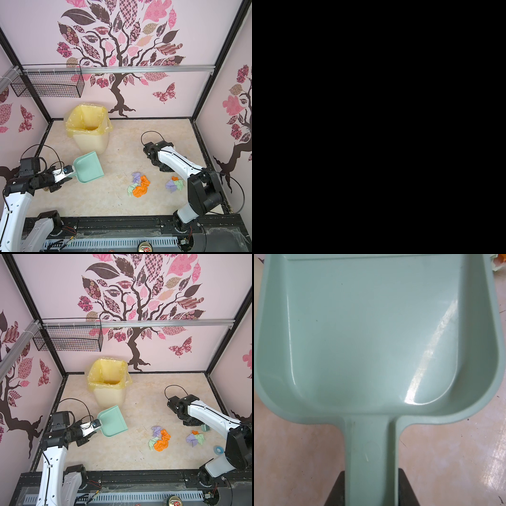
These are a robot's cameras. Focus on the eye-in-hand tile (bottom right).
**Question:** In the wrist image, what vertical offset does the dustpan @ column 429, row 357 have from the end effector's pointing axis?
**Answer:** 5.8 cm up

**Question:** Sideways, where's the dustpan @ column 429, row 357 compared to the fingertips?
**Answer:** 4.3 cm to the right

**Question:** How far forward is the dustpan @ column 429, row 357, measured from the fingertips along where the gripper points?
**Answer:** 4.4 cm

